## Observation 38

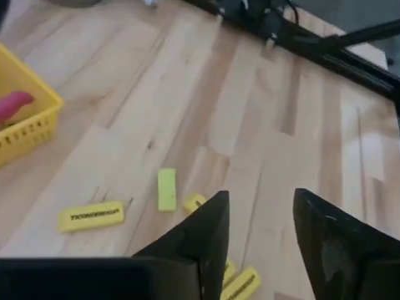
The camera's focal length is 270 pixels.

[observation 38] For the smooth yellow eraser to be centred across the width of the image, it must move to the right.
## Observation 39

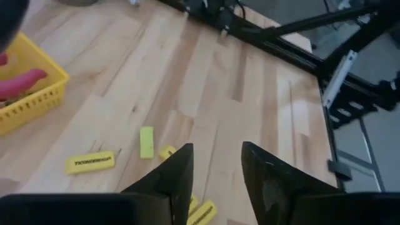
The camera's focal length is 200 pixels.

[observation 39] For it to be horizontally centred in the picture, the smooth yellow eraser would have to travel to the right.
